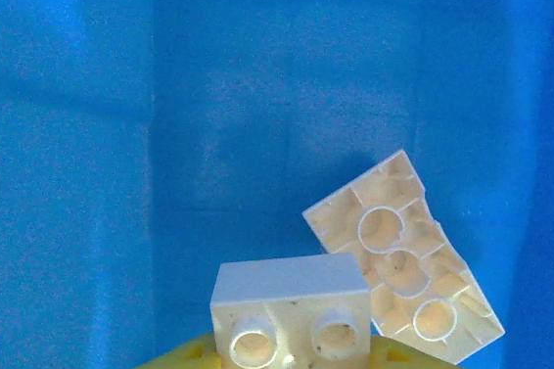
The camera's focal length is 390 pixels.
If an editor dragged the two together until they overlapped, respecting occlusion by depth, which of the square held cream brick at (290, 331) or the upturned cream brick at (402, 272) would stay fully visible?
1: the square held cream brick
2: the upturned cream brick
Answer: 1
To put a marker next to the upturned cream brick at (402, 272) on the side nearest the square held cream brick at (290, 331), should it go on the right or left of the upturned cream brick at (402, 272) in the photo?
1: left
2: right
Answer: 1
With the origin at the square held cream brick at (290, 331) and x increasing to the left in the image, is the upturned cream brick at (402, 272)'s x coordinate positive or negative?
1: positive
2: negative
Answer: 2
